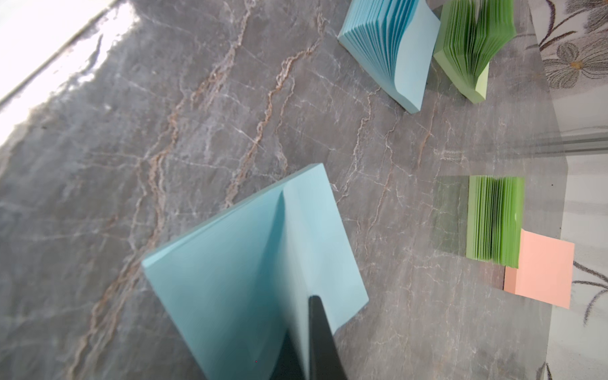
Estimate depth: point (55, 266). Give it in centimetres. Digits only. 7.3
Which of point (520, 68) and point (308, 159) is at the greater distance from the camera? point (520, 68)
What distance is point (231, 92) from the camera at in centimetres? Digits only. 10.1
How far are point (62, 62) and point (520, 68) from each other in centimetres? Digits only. 51.6
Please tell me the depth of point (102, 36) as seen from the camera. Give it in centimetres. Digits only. 7.6
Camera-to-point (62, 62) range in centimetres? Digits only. 7.1
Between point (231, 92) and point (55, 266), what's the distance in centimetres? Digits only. 8.3
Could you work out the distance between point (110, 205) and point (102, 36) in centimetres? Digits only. 5.4
